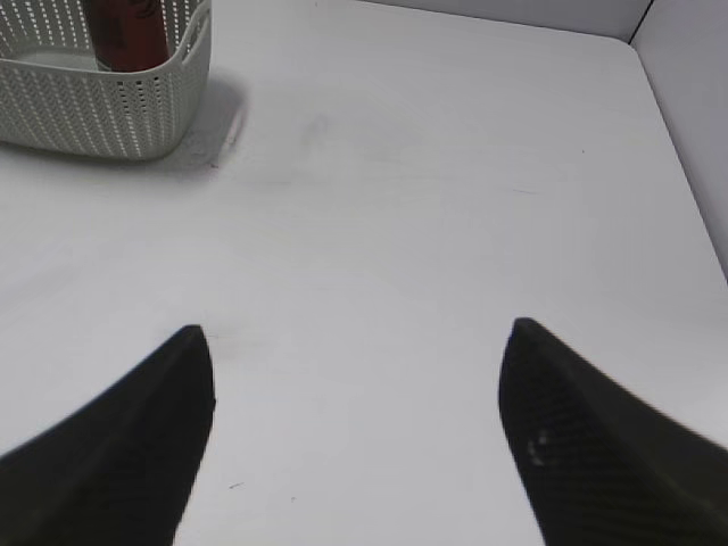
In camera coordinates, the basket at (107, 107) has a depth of 0.388 m.
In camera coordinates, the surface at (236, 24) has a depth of 0.585 m.
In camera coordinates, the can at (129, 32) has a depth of 0.397 m.
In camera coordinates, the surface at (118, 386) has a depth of 0.091 m.
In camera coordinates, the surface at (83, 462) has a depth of 0.071 m.
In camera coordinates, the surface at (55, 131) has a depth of 0.408 m.
